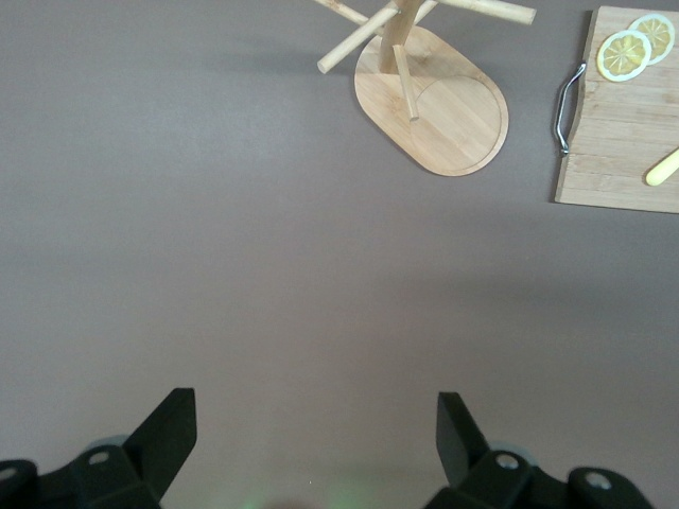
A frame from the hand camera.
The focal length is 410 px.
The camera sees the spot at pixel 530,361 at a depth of 617 mm.
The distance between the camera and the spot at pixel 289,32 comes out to 527 mm.
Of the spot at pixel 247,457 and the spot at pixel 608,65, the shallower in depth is the spot at pixel 608,65.
